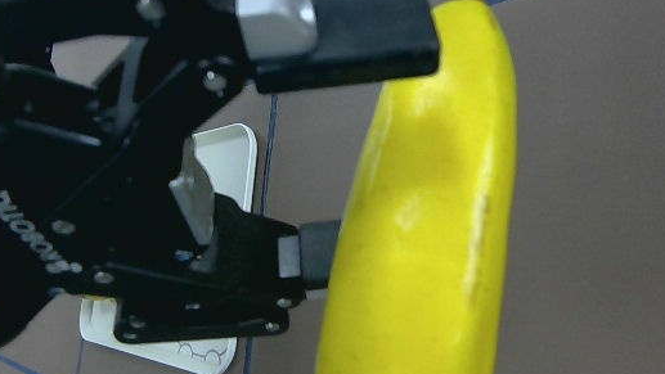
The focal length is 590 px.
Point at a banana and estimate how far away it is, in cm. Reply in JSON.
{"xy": [405, 355], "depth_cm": 12.3}
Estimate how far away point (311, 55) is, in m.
0.13
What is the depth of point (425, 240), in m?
0.13
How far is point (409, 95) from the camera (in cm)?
14.8
